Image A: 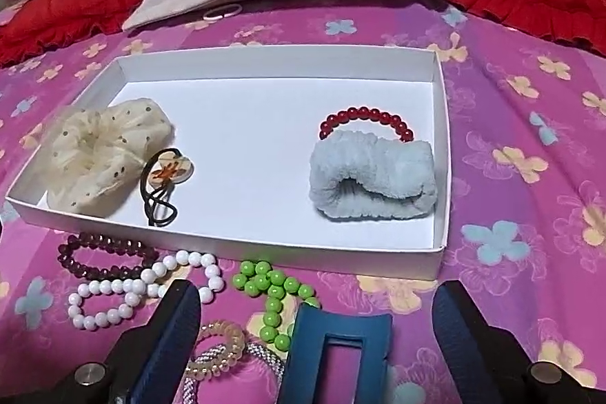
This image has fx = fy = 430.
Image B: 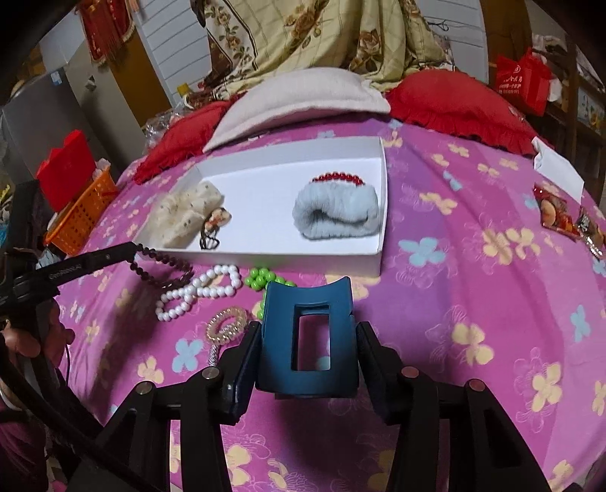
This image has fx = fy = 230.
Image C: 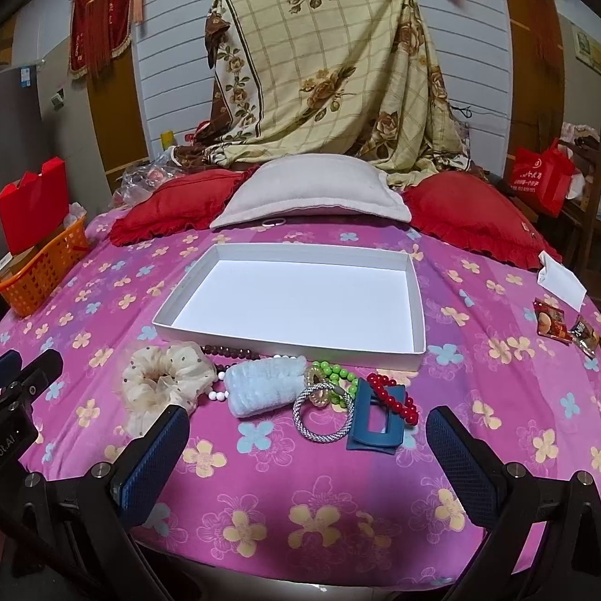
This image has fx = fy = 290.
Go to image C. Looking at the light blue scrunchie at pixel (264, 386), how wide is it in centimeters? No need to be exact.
That'd be about 5cm.
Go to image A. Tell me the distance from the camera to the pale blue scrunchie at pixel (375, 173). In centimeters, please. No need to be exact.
Close to 25cm.
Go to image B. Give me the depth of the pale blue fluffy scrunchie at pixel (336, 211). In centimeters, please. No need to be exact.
Depth: 20cm.
